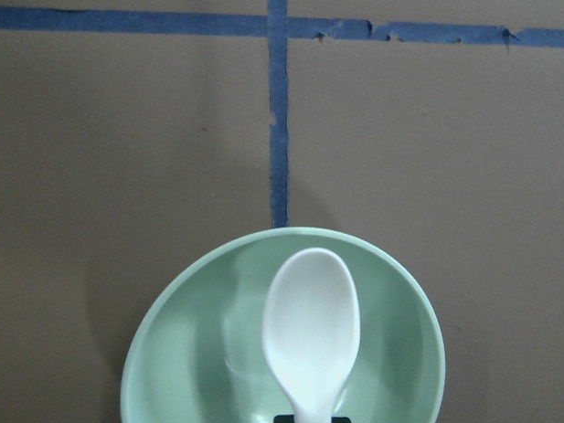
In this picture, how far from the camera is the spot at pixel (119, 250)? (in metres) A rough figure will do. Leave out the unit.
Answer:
0.21
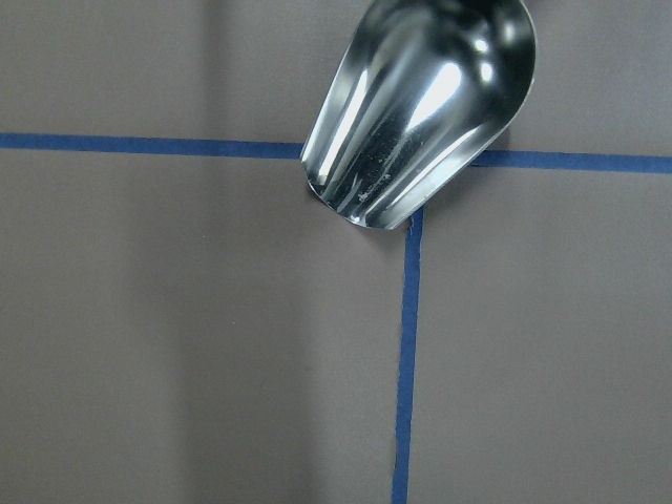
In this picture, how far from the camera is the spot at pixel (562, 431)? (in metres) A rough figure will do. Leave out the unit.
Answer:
0.31
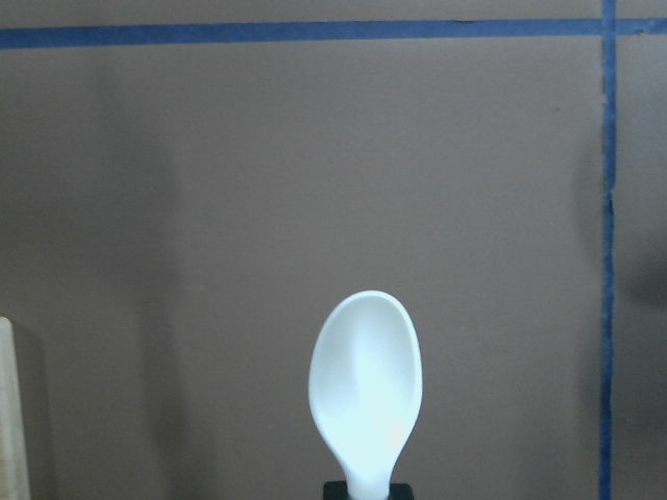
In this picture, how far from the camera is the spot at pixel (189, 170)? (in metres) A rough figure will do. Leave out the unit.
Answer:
0.27
